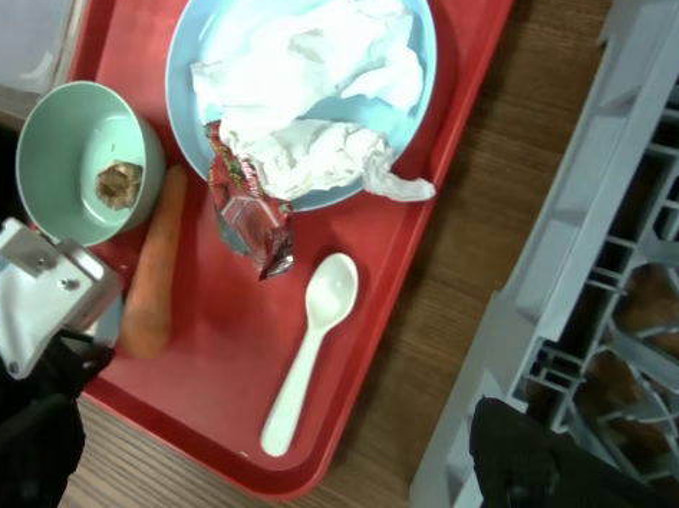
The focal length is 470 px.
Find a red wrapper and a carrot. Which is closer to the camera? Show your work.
Red wrapper: pixel (253, 214), depth ≈ 30.6 cm
Carrot: pixel (148, 304), depth ≈ 33.8 cm
Compare the depths: 30.6 < 33.8
Answer: red wrapper
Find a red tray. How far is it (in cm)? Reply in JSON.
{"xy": [195, 395], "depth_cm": 36.7}
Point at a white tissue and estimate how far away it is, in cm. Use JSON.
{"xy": [332, 50], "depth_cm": 27.8}
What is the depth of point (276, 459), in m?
0.346
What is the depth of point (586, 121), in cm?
23.2
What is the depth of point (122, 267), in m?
0.381
